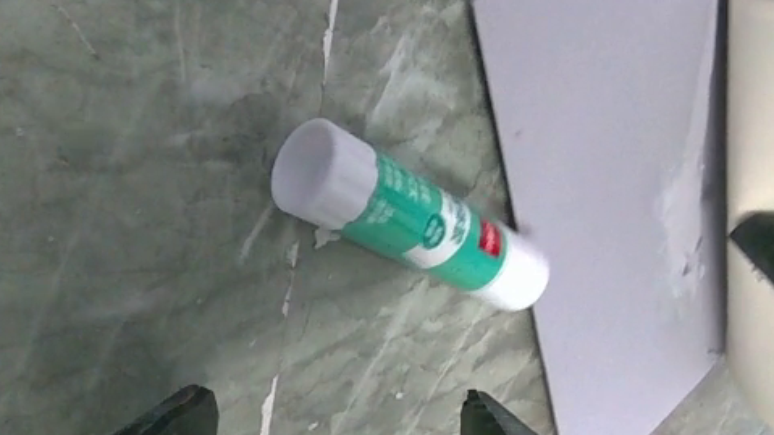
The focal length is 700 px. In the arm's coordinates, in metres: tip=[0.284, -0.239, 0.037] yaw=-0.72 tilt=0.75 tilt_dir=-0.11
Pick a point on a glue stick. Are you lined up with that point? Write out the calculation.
Glue stick: pixel (344, 188)
Spot straight below the gripper: (275, 351)
Error right in the picture ≈ 0.007 m
Error up in the picture ≈ 0.043 m
Picture right, in the arm's axes = (cos(yaw), sin(yaw)) = (cos(-0.72), sin(-0.72)) = (0.752, -0.659)
Picture up, in the arm's axes = (-sin(yaw), cos(yaw)) = (0.659, 0.752)
Move = error right * picture right + error up * picture up = 0.007 * (0.752, -0.659) + 0.043 * (0.659, 0.752) = (0.034, 0.028) m
Target = tip + move = (0.284, -0.239) + (0.034, 0.028) = (0.318, -0.211) m
Length of the move = sqrt(0.034^2 + 0.028^2) = 0.044 m
Lined up (within 0.02 m)? 0.044 >= 0.02, so no
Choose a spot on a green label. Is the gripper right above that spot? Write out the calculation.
Green label: pixel (416, 225)
Spot straight below the gripper: (275, 351)
Error right in the picture ≈ 0.025 m
Error up in the picture ≈ 0.032 m
Picture right, in the arm's axes = (cos(yaw), sin(yaw)) = (cos(-0.72), sin(-0.72)) = (0.752, -0.659)
Picture up, in the arm's axes = (-sin(yaw), cos(yaw)) = (0.659, 0.752)
Move = error right * picture right + error up * picture up = 0.025 * (0.752, -0.659) + 0.032 * (0.659, 0.752) = (0.040, 0.008) m
Target = tip + move = (0.284, -0.239) + (0.040, 0.008) = (0.324, -0.231) m
Length of the move = sqrt(0.040^2 + 0.008^2) = 0.041 m
Lined up (within 0.02 m)? 0.041 >= 0.02, so no
